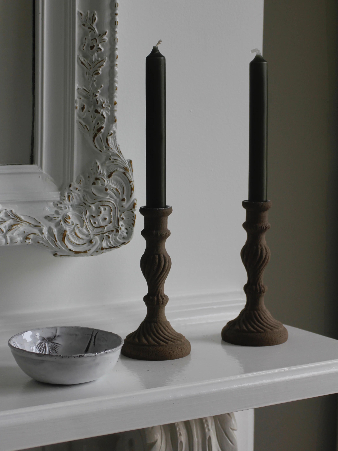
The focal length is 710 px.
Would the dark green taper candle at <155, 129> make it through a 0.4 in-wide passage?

No.

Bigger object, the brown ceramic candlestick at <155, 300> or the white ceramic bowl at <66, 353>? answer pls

The brown ceramic candlestick.

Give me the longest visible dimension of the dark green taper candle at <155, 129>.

7.4 in.

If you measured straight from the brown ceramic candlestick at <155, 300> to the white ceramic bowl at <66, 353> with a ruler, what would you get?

4.7 in.

